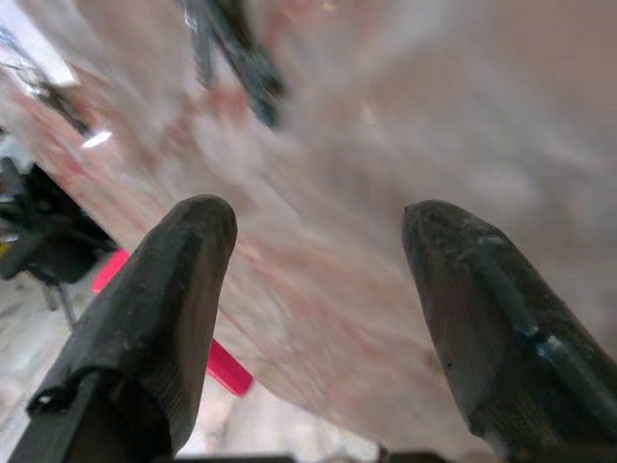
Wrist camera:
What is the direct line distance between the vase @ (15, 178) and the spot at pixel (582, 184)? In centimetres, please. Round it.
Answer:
I can't spot any vase.
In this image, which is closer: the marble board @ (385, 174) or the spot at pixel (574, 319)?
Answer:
The spot at pixel (574, 319) is in front.
